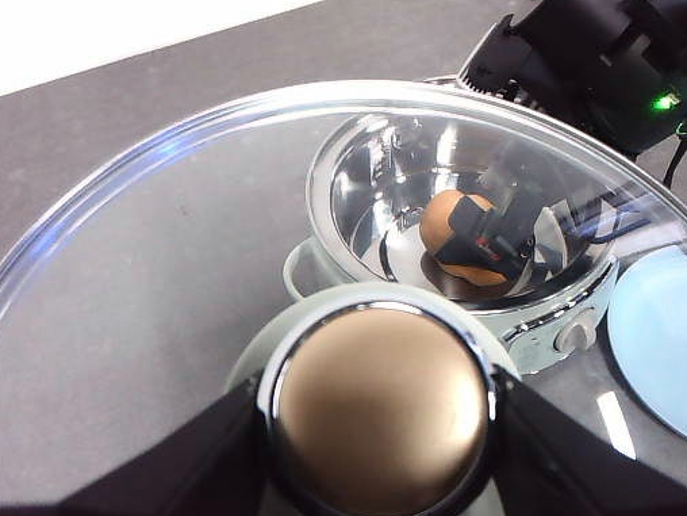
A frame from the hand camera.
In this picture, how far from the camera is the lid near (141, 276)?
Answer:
In camera coordinates, the lid near (141, 276) has a depth of 61.1 cm.
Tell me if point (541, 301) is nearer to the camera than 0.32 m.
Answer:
no
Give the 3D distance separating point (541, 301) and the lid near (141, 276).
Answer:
The distance of point (541, 301) from the lid near (141, 276) is about 38.9 cm.
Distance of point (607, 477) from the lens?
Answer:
Point (607, 477) sits 8.2 cm from the camera.
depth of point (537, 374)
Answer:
The estimated depth of point (537, 374) from the camera is 50.8 cm.
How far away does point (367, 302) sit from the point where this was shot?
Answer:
The camera is separated from point (367, 302) by 11.2 cm.
